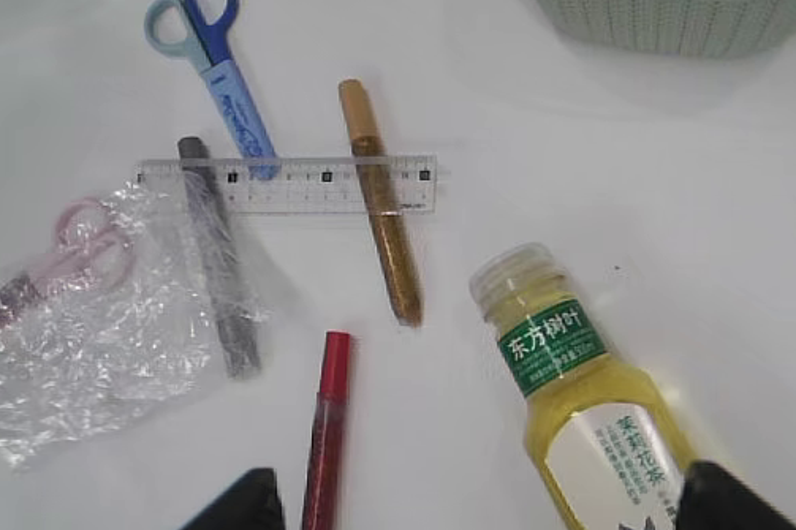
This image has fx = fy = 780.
- For a person standing opposite the camera and facing it, which side of the bottle at x=608, y=448 is the red glitter glue pen at x=329, y=416 on from their point of view, right or left?
= right
- A cursor meant for the bottle at x=608, y=448 was placed on the blue scissors at x=203, y=46 by mistake. Which direction, as seen in this photo, corrects it: left or right?
= right
- Split the photo with one vertical cut so the blue scissors at x=203, y=46 and the red glitter glue pen at x=329, y=416 land in different parts: is the red glitter glue pen at x=329, y=416 in the right or left part?
= right
- Calling sorted(objects, key=lambda o: o.y) on pixel coordinates with y pointing down, which is first, the blue scissors at x=203, y=46 or the red glitter glue pen at x=329, y=416?
= the blue scissors
